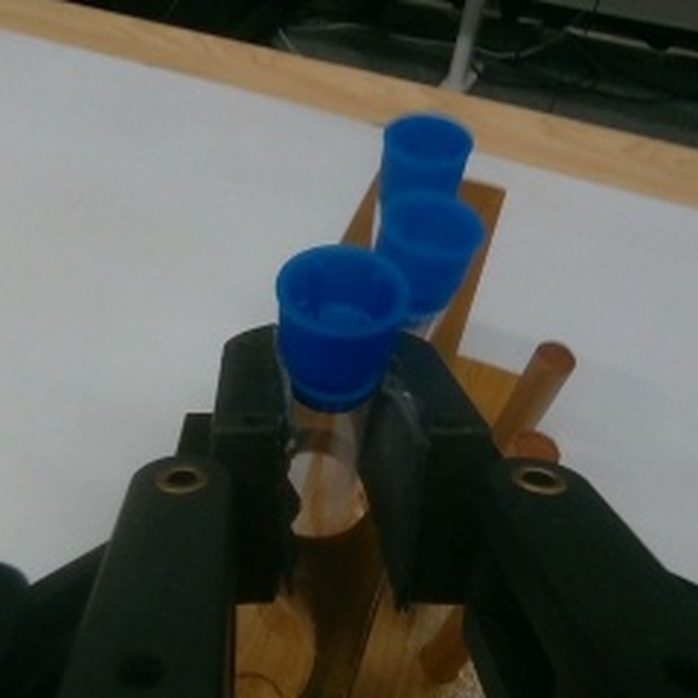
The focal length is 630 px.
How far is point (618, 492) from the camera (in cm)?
20.5
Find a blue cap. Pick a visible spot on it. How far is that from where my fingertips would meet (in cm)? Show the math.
Where the fingertips would meet: at (310, 396), depth ≈ 11.2 cm
Blue cap: at (431, 237), depth ≈ 8.2 cm
Forward = object depth − fingertip depth = 8.2 − 11.2 = -3.0 cm
Right of the fingertips ≈ 1.3 cm
Down from the fingertips ≈ -2.3 cm
Straight-line distance = √(forward² + right² + down²) = √((-3.0)² + 1.3² + (-2.3)²) = 4.0 cm
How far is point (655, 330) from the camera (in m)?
0.251
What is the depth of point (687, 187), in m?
0.345
